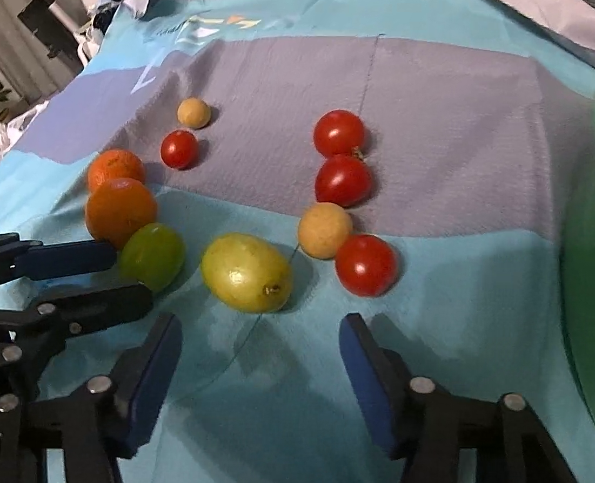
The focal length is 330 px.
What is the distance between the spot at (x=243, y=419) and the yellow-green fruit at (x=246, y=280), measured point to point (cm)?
5.8

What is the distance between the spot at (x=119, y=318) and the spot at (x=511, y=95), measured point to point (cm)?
25.1

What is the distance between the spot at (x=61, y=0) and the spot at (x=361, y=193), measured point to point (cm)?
167.1

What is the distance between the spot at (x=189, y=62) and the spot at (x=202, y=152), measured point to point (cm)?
10.6

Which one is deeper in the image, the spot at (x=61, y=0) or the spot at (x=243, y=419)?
spot at (x=61, y=0)

